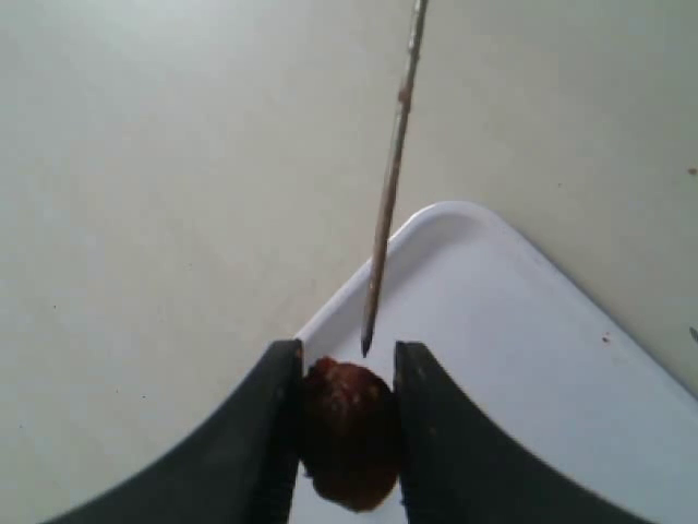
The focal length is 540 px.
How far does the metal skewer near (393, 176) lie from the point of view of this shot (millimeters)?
268
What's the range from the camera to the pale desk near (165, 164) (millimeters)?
324
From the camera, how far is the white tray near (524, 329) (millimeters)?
242
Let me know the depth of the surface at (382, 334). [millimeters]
267
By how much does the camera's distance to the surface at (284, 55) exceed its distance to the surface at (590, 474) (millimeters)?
64
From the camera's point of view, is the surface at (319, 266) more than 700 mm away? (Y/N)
N.
